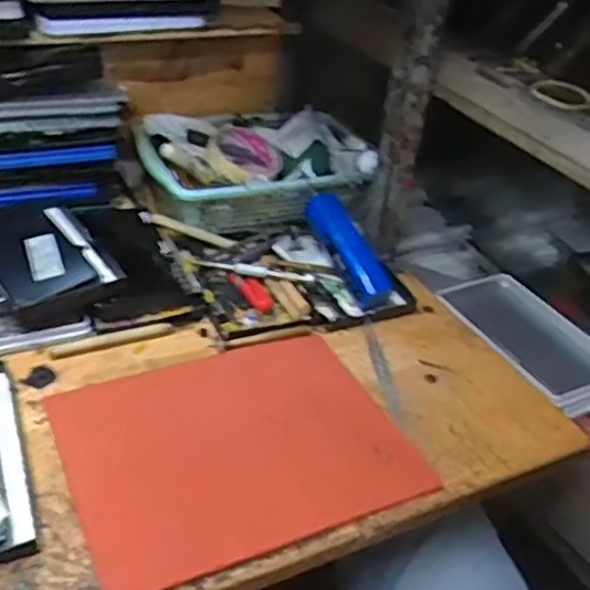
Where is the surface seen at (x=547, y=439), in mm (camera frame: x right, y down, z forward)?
(202, 115, 582)

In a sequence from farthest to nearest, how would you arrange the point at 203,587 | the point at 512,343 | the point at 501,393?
the point at 512,343 > the point at 501,393 > the point at 203,587

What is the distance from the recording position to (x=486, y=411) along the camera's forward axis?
1.997 ft

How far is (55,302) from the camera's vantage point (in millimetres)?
623

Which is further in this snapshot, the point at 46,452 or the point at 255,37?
the point at 255,37

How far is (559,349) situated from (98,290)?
44.7cm

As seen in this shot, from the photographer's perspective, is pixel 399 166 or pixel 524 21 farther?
pixel 399 166

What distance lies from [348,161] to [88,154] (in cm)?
28.7

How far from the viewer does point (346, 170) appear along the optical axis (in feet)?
2.673

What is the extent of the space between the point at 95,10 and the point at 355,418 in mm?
451

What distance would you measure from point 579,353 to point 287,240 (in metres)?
0.308

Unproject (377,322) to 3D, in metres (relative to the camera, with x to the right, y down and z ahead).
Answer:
(0.078, 0.026, 0.689)

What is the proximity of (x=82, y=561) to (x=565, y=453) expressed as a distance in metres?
0.370

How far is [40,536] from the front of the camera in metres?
0.474

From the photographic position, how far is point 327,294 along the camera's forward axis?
705 millimetres

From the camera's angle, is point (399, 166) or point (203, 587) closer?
point (203, 587)

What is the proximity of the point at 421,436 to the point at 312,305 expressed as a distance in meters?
0.171

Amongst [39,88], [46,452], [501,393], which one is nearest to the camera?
[46,452]

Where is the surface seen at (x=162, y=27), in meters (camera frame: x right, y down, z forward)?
(-0.133, -0.269, 0.725)

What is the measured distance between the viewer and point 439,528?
62.0 cm

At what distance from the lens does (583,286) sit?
2.312ft

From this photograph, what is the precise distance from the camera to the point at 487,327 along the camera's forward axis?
2.539ft

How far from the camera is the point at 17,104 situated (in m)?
0.688
